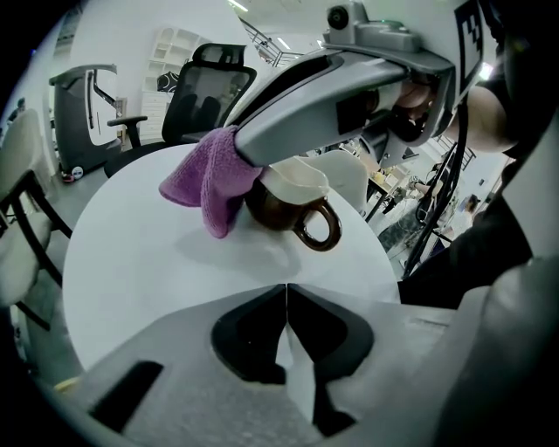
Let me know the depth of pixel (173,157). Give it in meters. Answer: About 0.177m.
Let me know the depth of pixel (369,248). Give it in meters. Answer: About 0.249m.
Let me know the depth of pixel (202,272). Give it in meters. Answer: About 0.098m.
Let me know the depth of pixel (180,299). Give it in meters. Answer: About 0.074m.
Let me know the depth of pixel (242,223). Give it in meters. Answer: About 0.156m.
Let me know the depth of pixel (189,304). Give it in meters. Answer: About 0.075m.
